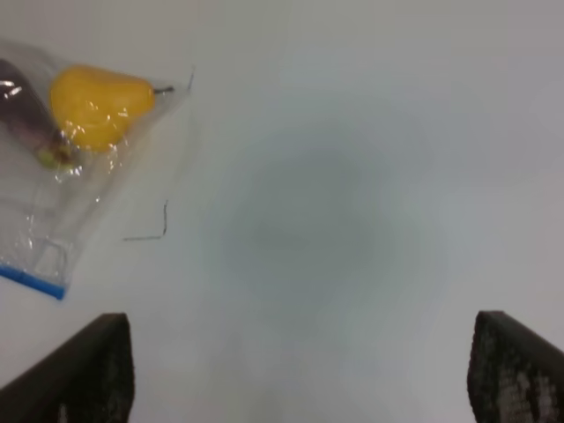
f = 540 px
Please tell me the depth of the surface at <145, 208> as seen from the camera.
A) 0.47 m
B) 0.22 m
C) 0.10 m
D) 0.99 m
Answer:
A)
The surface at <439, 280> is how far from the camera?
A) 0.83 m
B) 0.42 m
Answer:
B)
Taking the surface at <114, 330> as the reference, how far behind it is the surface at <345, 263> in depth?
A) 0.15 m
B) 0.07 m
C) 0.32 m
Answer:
C)
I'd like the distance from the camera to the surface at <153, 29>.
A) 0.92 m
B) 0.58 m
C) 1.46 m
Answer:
B)
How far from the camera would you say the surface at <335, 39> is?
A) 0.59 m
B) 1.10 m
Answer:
A)
